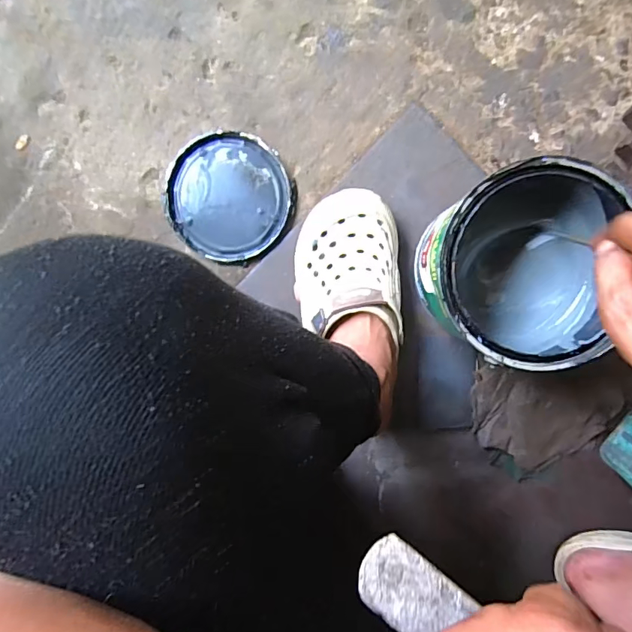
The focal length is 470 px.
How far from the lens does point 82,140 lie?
608mm

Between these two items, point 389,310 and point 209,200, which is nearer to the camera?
point 389,310

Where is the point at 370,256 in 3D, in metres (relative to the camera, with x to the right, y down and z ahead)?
(0.061, -0.065, 0.524)

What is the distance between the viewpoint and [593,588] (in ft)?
1.650

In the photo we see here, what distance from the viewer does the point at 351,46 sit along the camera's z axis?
1.897 ft

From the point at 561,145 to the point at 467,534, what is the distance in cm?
51.8

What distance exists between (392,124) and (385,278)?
0.634 ft

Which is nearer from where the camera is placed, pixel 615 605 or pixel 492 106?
pixel 615 605

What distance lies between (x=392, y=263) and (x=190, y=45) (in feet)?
1.172

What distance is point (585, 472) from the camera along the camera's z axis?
1.848 ft

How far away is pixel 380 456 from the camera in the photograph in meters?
0.596

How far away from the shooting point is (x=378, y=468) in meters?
0.600

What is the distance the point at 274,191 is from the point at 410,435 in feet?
1.135

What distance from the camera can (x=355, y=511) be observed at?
60.4 centimetres

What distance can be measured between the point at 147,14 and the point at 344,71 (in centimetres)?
24.4

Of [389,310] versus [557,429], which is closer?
[389,310]

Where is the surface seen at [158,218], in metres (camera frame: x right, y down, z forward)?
(-0.193, -0.120, 0.606)

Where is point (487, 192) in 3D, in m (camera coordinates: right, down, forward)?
(0.134, -0.095, 0.366)

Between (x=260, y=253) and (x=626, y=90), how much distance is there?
1.571ft

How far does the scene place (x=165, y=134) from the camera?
598 mm

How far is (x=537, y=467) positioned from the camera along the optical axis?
1.870ft
